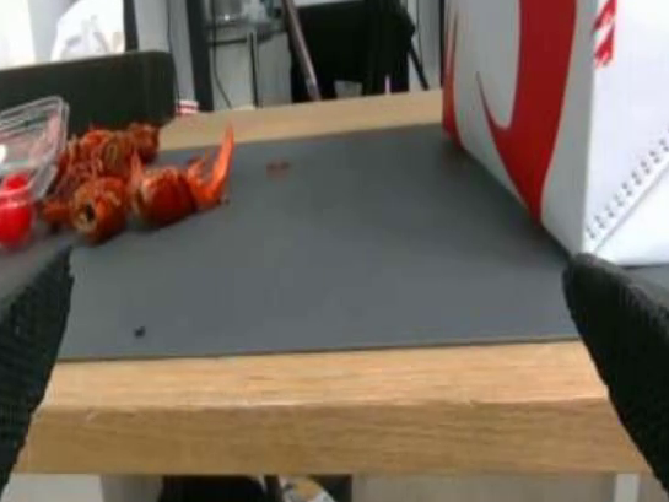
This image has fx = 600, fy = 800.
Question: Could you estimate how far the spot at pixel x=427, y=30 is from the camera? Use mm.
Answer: The depth is 2661 millimetres.

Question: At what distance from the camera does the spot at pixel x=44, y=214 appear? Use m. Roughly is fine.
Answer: Estimated at 0.38 metres.

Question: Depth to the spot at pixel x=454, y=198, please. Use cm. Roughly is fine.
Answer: About 39 centimetres from the camera.

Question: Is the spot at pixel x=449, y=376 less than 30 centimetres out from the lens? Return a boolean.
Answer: True

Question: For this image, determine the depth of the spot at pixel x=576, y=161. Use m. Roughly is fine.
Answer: I'd estimate 0.27 metres.

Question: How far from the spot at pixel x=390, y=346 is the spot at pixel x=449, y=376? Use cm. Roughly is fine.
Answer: Straight line: 3 centimetres.

